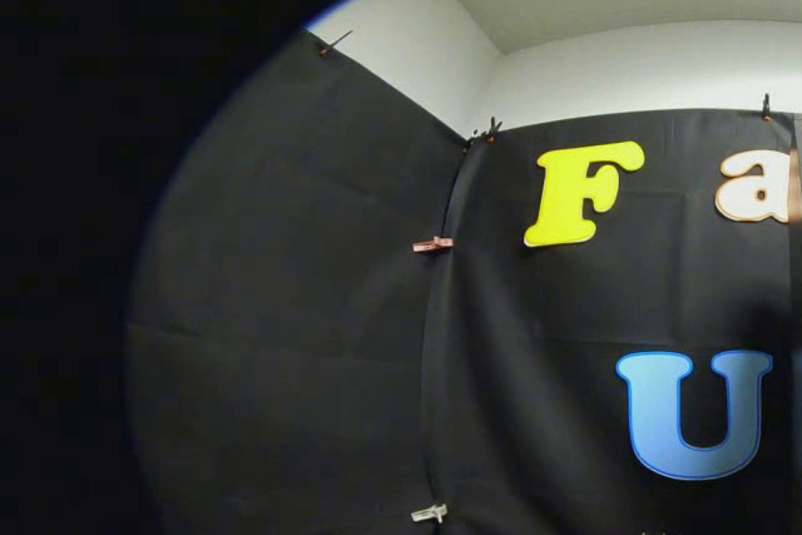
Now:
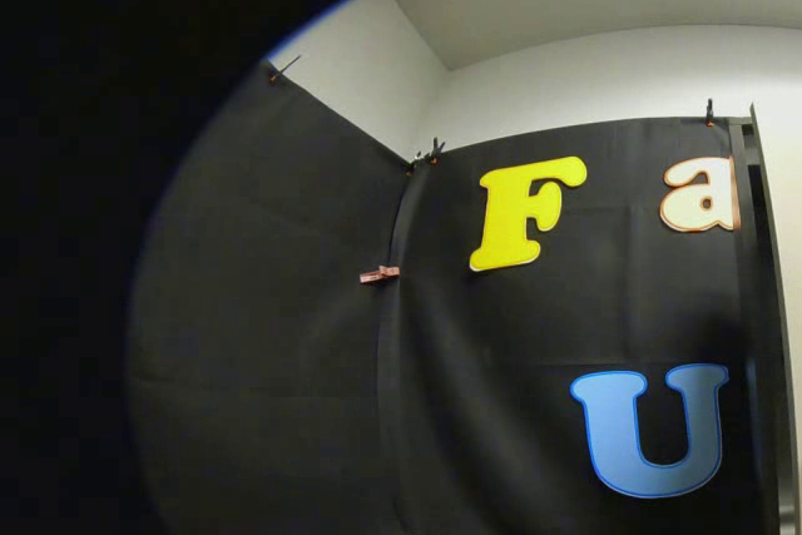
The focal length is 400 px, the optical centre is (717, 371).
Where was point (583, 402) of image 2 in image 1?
[627, 381]
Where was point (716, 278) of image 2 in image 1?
[767, 268]
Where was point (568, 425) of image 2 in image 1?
[610, 402]
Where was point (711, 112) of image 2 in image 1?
[767, 106]
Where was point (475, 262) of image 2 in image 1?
[529, 238]
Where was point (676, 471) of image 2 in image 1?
[713, 455]
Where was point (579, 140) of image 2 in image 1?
[637, 127]
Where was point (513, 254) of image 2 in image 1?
[568, 233]
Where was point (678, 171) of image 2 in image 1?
[734, 161]
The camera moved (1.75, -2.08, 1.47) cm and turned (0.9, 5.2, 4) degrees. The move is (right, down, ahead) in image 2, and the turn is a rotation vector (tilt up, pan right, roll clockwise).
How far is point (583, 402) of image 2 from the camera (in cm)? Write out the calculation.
Match in image 1: (627, 381)
Lens distortion: small
With the camera's turn undone = (627, 381) rotated by (-0.9, -5.2, -4) degrees = (589, 395)
Parallax in y = 395 - 402 = -7 px, too small to triangulate
Estimated depth ≈ 77.5 cm
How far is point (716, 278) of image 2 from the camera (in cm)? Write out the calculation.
Match in image 1: (767, 268)
Lens distortion: too large to triangulate
Estimated depth ≈ 82.4 cm
